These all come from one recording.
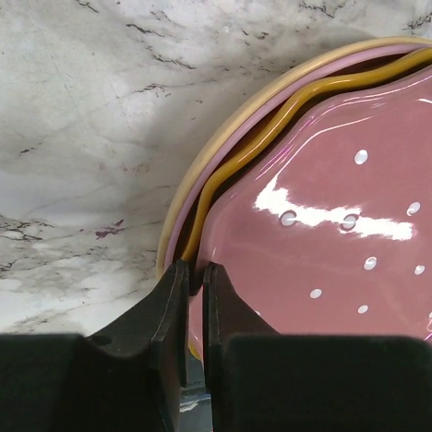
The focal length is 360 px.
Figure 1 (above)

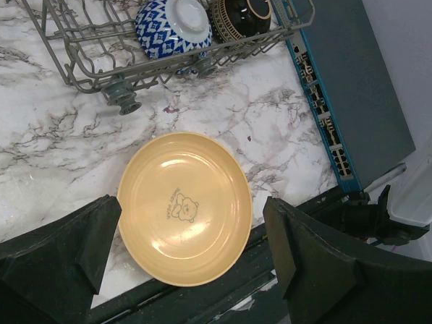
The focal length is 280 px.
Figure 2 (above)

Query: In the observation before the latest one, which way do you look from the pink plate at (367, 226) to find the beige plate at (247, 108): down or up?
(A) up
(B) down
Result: A
